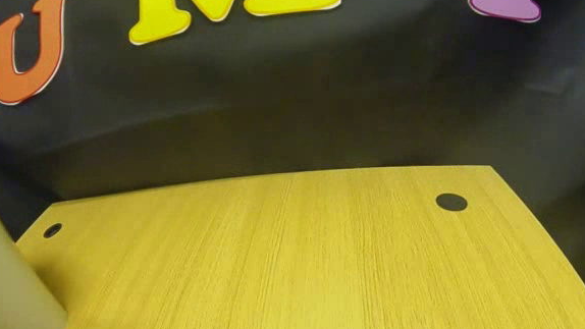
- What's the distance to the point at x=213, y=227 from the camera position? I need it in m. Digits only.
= 0.509
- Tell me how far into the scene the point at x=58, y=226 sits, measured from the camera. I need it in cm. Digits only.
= 60.8
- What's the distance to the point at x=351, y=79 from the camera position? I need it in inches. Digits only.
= 21.2
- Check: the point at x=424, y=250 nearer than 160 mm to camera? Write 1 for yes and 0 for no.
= 0
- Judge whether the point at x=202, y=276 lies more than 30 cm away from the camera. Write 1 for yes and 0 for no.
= 1
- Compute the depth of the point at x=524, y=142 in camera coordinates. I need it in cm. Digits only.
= 53.4
